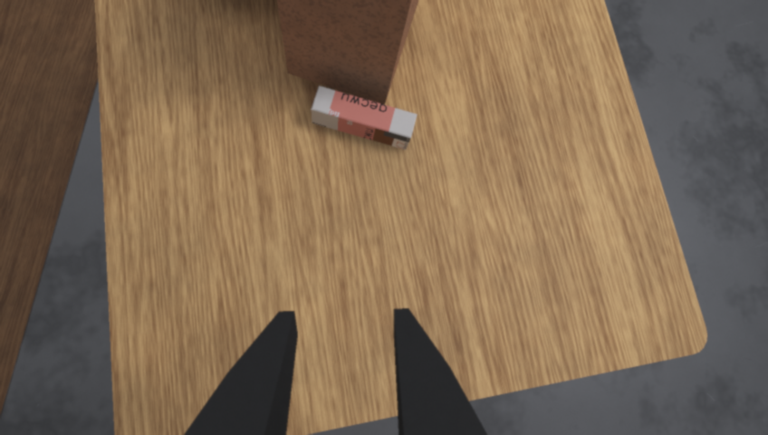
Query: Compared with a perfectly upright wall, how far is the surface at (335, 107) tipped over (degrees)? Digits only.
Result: 90
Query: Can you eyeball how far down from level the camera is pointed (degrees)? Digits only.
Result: 75
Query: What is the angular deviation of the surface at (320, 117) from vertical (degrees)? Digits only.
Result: 0
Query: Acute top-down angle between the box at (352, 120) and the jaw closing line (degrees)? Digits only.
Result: 16
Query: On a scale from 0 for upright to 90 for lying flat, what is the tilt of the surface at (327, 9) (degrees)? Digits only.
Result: 0
